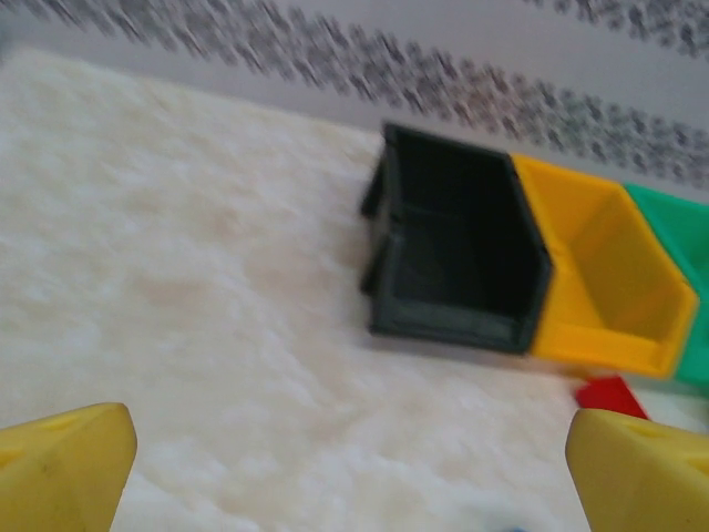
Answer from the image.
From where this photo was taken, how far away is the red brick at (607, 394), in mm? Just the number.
313
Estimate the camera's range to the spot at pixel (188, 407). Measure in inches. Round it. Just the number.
10
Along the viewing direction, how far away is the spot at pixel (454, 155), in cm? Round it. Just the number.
38
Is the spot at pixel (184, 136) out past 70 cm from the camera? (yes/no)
no
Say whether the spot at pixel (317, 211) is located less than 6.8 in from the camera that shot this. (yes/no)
no
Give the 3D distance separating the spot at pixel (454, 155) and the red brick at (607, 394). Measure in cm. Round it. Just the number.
22
